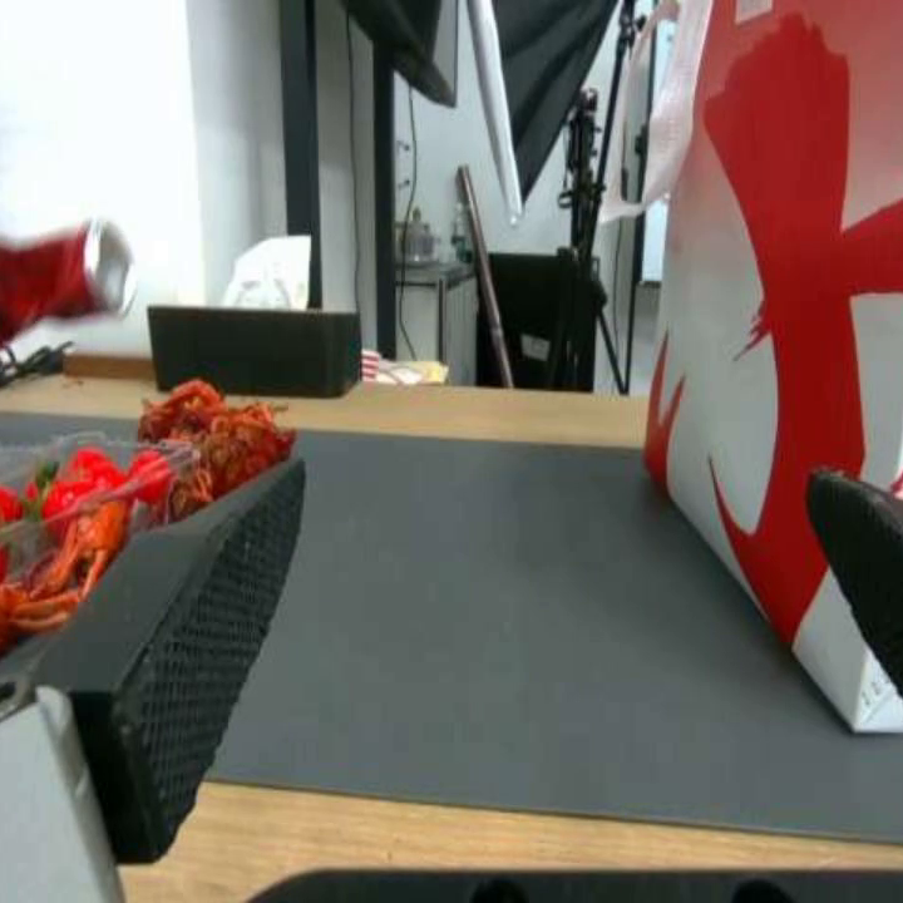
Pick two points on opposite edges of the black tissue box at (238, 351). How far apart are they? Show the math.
True span ≈ 24.4 cm
Edges: (152, 348), (360, 356)
Span in pixels = √((360 - 152)² + (356 - 348)²) = 208 px
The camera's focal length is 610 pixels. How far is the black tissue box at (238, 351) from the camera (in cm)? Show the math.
Depth = focal length · true span / span in pixels = 610 · 24.4 / 208 = 71.6 cm
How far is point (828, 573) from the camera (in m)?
0.251
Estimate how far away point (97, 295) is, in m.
0.278
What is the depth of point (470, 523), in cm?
42.4
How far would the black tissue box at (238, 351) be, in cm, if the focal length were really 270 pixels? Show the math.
Depth = focal length · true span / span in pixels = 270 · 24.4 / 208 = 31.7 cm
